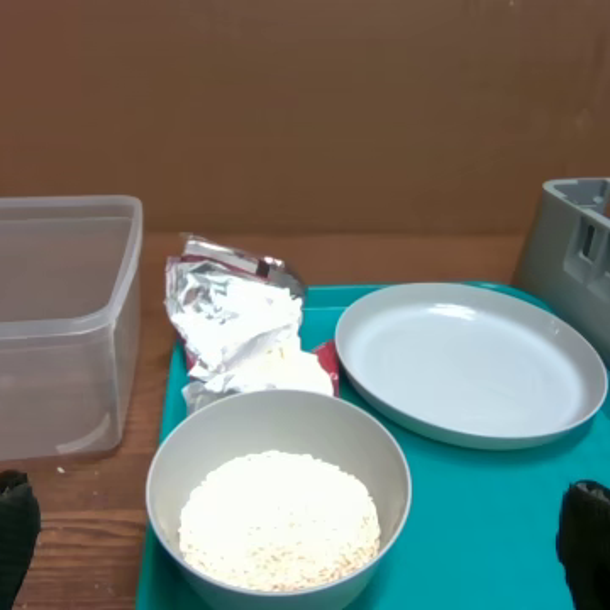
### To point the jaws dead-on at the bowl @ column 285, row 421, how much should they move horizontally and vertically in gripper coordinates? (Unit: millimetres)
It's 8 millimetres left and 117 millimetres down in the gripper's frame.

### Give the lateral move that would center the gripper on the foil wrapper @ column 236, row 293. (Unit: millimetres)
Just about 46 millimetres left.

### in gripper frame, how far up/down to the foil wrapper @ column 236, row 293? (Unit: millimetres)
Shift 90 millimetres down.

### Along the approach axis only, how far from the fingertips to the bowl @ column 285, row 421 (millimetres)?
Roughly 174 millimetres ahead of the tips.

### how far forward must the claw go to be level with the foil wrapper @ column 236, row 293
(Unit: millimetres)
About 282 millimetres, forward only.

